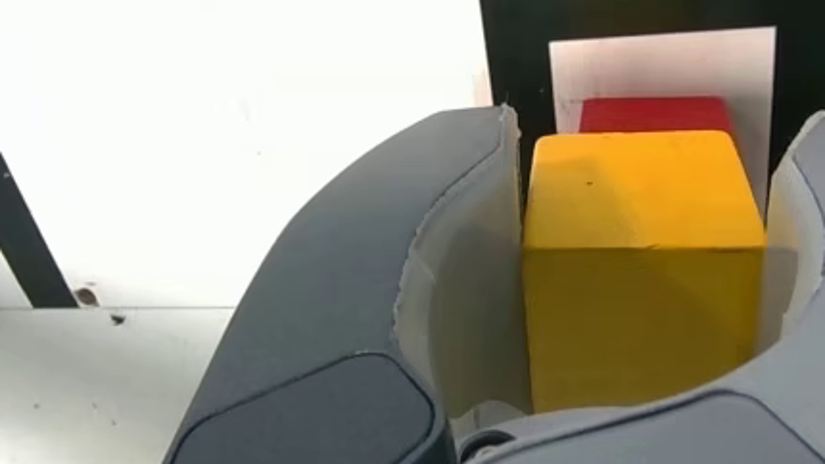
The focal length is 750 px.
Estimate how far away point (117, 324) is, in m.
0.284
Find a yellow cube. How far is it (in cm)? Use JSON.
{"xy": [643, 269], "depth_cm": 12.1}
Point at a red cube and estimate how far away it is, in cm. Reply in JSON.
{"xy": [655, 114], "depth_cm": 20.5}
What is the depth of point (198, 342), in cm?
28.3
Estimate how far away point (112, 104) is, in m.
0.236
